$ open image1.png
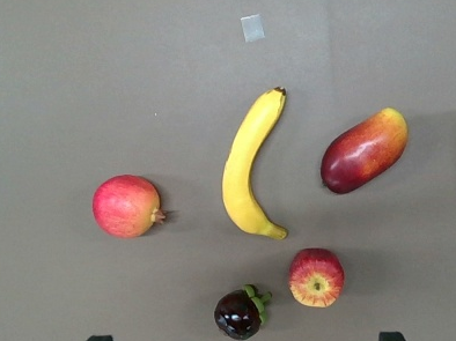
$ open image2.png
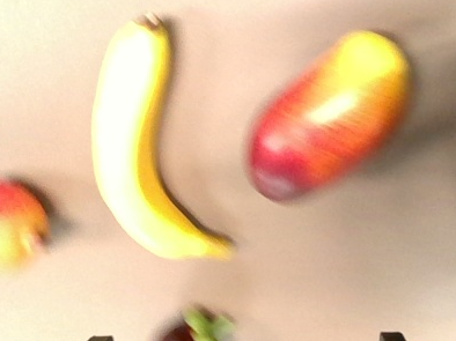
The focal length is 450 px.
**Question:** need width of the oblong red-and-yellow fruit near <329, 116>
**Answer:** It measures about 0.060 m.

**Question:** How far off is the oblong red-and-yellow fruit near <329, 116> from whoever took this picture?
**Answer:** Depth: 0.244 m.

